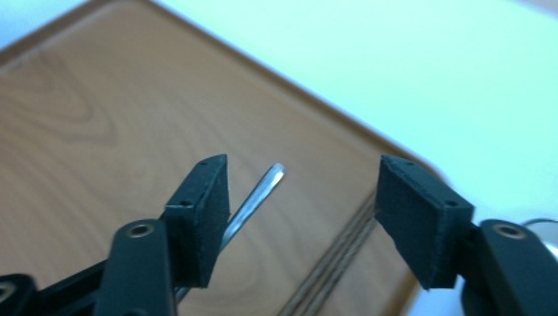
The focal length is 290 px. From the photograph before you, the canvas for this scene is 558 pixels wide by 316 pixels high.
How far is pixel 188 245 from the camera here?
72 millimetres

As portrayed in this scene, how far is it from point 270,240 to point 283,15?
223 millimetres

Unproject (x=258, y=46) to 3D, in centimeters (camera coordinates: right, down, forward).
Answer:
(-1.8, -10.4, 26.6)

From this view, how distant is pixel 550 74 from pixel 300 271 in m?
0.266

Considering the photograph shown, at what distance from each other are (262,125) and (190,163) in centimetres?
6.1

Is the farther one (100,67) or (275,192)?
(100,67)

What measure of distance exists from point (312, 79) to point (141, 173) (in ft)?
0.509

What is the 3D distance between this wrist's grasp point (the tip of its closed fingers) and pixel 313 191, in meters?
0.084

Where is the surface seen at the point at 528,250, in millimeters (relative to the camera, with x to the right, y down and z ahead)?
(53, 20, 60)

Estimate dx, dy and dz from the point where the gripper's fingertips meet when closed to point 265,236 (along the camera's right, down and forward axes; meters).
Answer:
(-0.017, 0.041, 0.068)

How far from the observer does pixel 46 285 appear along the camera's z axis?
17.1cm

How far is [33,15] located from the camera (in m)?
0.297

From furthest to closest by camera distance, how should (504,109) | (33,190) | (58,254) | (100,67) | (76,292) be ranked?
(100,67), (504,109), (33,190), (58,254), (76,292)

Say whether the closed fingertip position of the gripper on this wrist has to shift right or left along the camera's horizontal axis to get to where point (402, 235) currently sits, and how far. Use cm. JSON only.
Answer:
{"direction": "right", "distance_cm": 2.9}

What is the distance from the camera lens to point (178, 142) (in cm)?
21.5

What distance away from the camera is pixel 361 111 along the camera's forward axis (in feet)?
0.747

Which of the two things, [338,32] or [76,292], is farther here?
[338,32]

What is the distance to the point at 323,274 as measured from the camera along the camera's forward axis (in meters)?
0.169

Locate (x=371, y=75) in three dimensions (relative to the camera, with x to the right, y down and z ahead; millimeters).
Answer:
(81, -71, 245)

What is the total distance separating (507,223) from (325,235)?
4.65 inches

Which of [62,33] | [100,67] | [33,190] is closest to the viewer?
[33,190]

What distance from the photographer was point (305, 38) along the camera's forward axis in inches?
10.58

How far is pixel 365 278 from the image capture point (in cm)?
16.7

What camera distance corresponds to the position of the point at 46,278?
0.567 ft

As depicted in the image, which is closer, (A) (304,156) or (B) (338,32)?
(A) (304,156)

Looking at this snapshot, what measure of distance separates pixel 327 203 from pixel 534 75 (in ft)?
0.707

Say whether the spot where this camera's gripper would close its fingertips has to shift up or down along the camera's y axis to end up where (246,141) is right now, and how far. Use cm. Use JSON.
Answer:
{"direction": "up", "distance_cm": 2.1}
